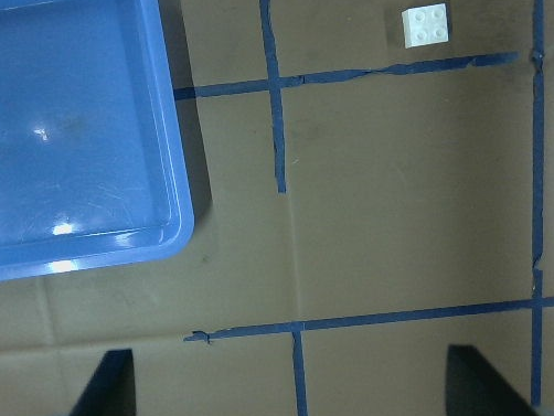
After giving the photo a quarter turn to the right, is the gripper above or below the white block @ (425,23)? Answer in JSON.
Answer:
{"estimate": "above"}
Does dragging the blue tray @ (40,156) leftward take it away from the middle of the image? Answer in JSON.
Answer:
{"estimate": "yes"}
